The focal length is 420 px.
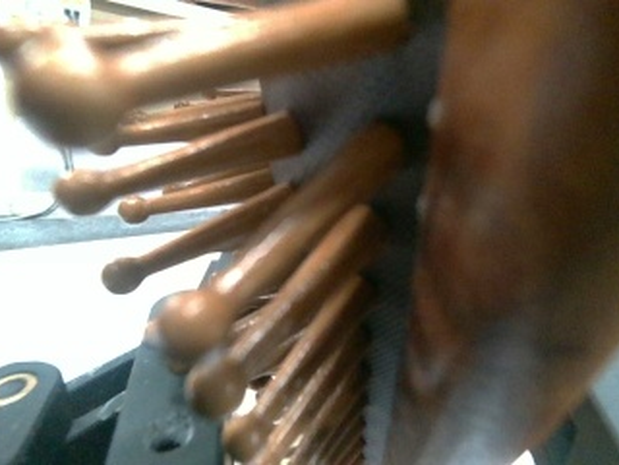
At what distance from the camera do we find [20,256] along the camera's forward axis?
1.007 feet

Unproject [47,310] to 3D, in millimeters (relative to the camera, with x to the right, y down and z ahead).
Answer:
(-167, 50, 266)

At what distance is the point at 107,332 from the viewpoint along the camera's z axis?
0.258 m

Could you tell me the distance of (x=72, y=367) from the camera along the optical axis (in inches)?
9.06

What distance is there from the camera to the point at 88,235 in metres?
1.313

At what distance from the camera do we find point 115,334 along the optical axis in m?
0.259

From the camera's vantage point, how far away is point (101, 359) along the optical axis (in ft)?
0.788

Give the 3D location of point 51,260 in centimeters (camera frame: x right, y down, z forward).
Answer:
(-19.2, 2.1, 31.1)

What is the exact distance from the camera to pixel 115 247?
347 mm

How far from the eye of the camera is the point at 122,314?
274 mm

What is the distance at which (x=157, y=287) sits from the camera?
1.024 feet
